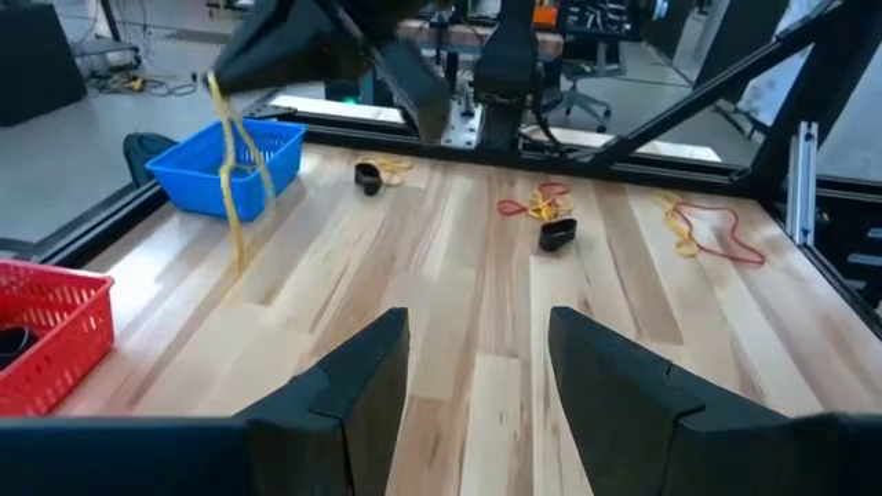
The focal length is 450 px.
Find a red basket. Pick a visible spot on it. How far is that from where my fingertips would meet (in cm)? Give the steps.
Where the fingertips would meet: at (485, 330), depth ≈ 11.0 cm
Red basket: at (53, 298), depth ≈ 32.3 cm
Forward = object depth - fingertip depth = 32.3 - 11.0 = 21.3 cm
Right of the fingertips ≈ -29.6 cm
Down from the fingertips ≈ 1.5 cm
Straight-line distance = √(forward² + right² + down²) = √(21.3² + (-29.6)² + 1.5²) = 36.5 cm
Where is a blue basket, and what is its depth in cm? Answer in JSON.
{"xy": [203, 156], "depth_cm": 52.5}
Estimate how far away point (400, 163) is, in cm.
62.0
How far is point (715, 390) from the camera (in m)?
0.07
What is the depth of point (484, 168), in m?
0.62
